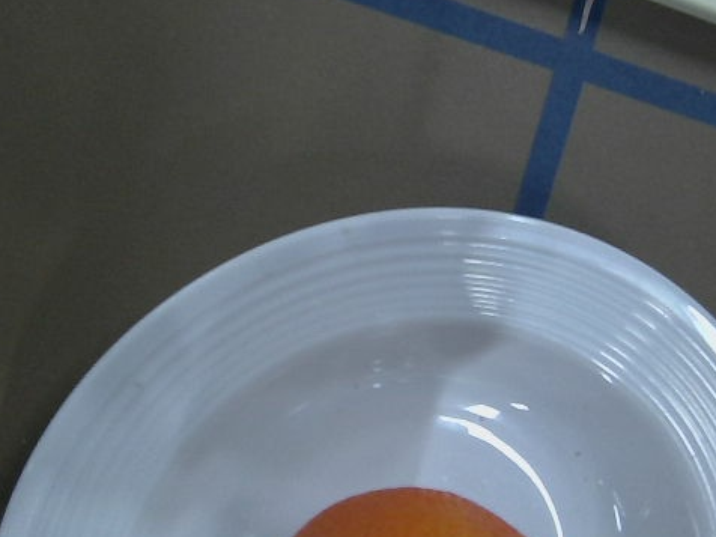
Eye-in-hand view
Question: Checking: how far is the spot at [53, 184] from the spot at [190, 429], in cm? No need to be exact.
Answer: 8cm.

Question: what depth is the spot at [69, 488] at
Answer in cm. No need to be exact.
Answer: 17cm.

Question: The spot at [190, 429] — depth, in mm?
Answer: 174mm.

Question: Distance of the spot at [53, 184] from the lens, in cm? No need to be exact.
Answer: 19cm.

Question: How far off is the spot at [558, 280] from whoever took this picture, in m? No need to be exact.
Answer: 0.18m.

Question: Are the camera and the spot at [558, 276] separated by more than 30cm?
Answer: No.

